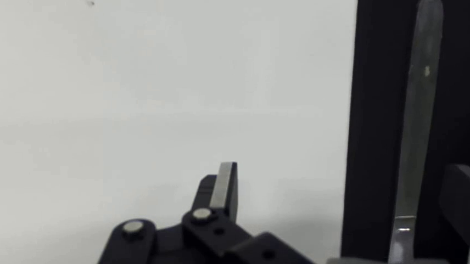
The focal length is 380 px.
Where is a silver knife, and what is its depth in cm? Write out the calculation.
Location: (419, 113)
Endpoints: (402, 128), (429, 131)
Span in pixels = √((429 - 402)² + (131 - 128)²) = 27 px
Actual span ≈ 1.4 cm
Distance from the camera = focal length · actual span / span in pixels = 380 · 1.4 / 27 = 19.7 cm
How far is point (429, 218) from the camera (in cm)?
20.7
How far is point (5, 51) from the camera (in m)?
0.162
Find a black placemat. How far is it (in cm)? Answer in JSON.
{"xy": [376, 43], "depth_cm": 17.7}
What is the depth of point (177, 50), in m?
0.169
